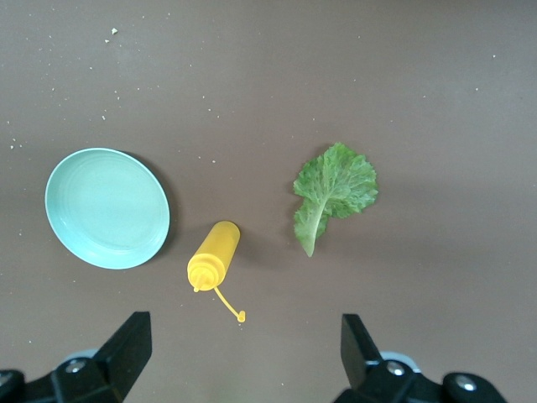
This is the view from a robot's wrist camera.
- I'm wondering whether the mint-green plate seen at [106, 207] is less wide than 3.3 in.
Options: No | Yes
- No
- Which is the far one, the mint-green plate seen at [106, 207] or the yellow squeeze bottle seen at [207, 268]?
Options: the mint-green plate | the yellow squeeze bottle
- the mint-green plate
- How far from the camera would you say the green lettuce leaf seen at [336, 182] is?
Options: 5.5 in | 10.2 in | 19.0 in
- 19.0 in
